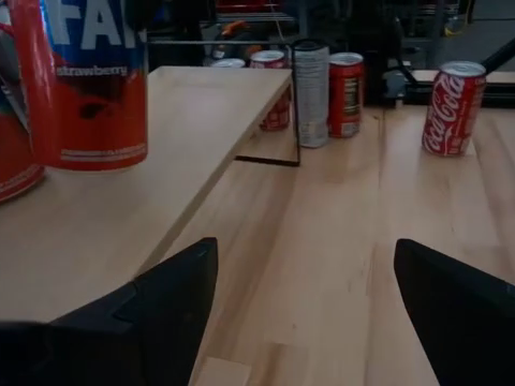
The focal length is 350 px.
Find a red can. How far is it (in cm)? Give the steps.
Pixel: (94, 79)
Edges: (20, 85), (146, 85)
Span in the image = 146 − 20 = 126 px
Physical span ≈ 6.4 cm
Distance = focal length × physical span ÷ span in the image = 350 × 6.4 ÷ 126 = 17.8 cm
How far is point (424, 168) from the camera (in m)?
0.492
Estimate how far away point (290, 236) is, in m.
0.410
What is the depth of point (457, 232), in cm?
39.4
